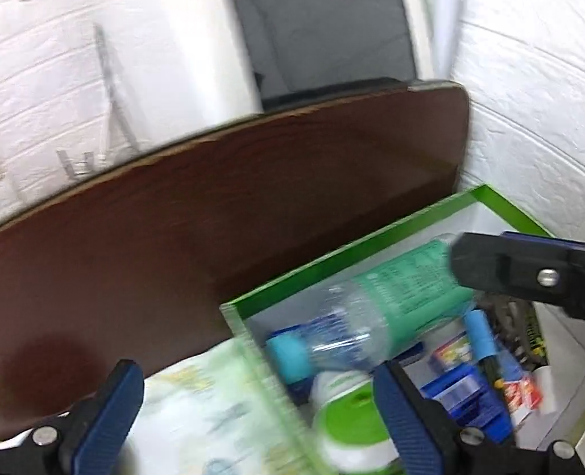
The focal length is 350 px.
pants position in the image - no pants in view
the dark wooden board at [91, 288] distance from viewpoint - 16.7 cm
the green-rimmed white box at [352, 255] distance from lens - 26.1 cm
